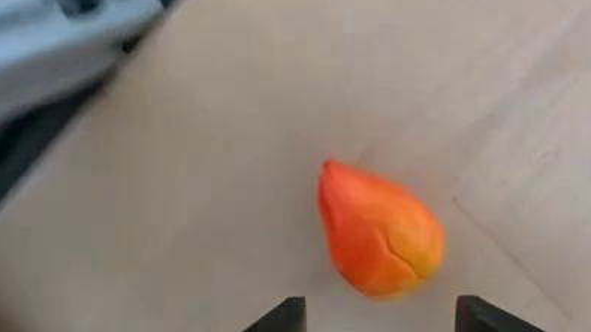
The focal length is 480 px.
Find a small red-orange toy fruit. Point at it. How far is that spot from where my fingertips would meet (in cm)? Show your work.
Where the fingertips would meet: at (380, 315), depth ≈ 10.9 cm
Small red-orange toy fruit: at (385, 231), depth ≈ 10.6 cm
Forward = object depth - fingertip depth = 10.6 - 10.9 = -0.3 cm
Right of the fingertips ≈ 0.1 cm
Down from the fingertips ≈ -1.9 cm
Total distance = √(forward² + right² + down²) = √((-0.3)² + 0.1² + (-1.9)²) = 1.9 cm
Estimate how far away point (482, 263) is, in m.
0.13
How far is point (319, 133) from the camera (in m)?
0.13
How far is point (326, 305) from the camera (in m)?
0.13
